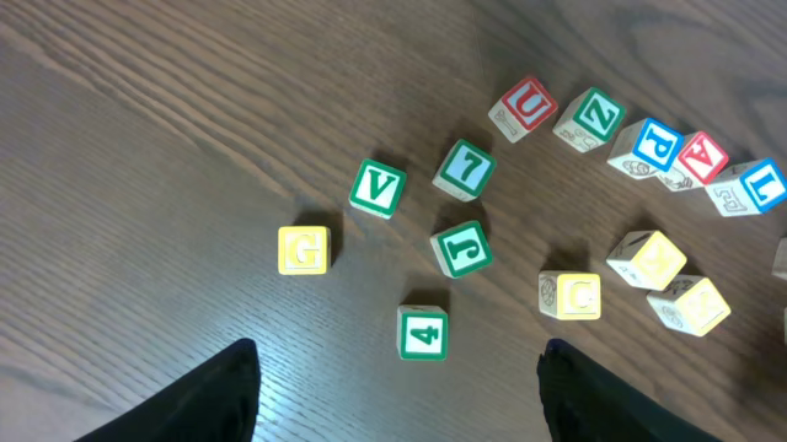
> Placing a thin print of this photo face down on a lightbox and looking down through the paper, which side would the small wooden cube seen at <690, 306> appear on: left or right?
left
> With x set to the yellow-faced cube seen at <304, 240>'s center column, would img[:, :x] contain the small wooden cube seen at <690, 306>'s center?
no
> Should a gripper that must stay clear of the yellow-faced cube seen at <304, 240> avoid moving left from the green-faced letter cube seen at <460, 244>, as seen by the camera?
yes
